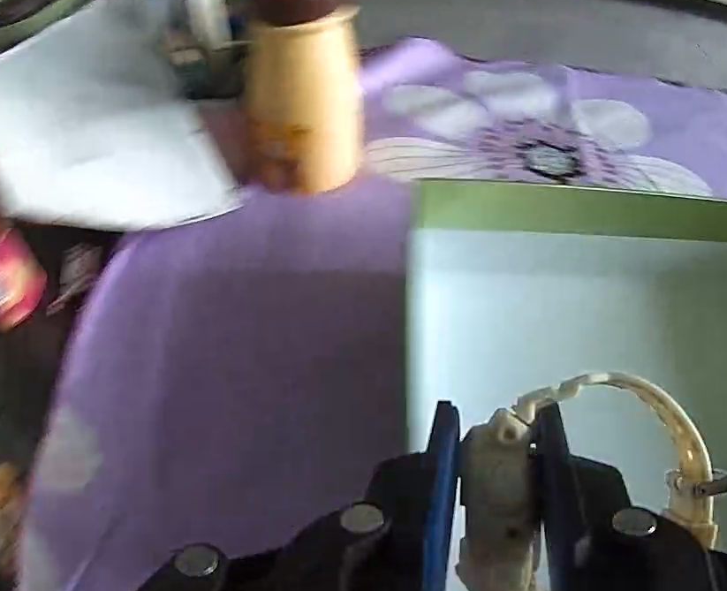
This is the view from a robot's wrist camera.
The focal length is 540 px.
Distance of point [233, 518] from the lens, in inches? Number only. 9.3
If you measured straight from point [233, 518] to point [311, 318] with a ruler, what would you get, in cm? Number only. 11.6
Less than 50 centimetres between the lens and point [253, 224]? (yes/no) yes
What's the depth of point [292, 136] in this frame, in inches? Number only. 12.5
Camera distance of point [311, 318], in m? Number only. 0.299
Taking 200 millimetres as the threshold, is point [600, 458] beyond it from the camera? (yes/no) yes
